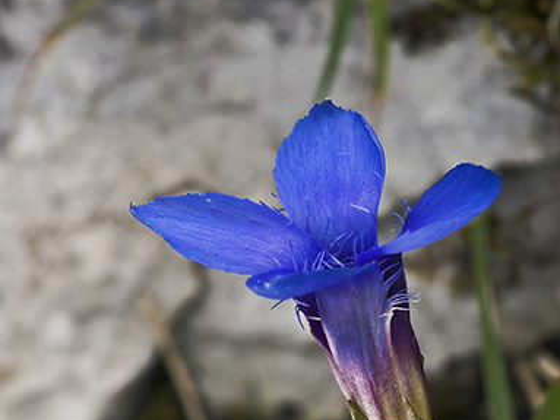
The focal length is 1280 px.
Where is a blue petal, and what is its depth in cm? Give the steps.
Position in the image: (228, 233)
Endpoints: (130, 210), (318, 253)
Span in the image = √((318 - 130)² + (253 - 210)²) = 193 px
True span ≈ 1.8 cm
Distance from the camera = focal length × true span / span in the image = 1280 × 1.8 / 193 = 11.9 cm
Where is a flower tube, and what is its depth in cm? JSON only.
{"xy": [347, 290], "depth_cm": 12.1}
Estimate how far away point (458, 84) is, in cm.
19.1
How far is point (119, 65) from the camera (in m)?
0.20
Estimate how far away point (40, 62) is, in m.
0.20
